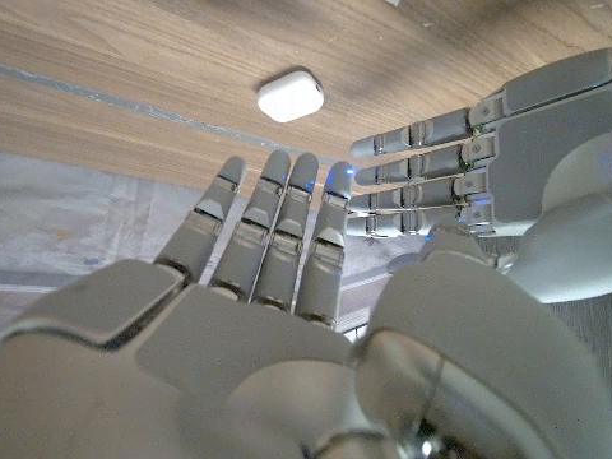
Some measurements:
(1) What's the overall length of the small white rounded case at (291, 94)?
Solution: 6.1 centimeters
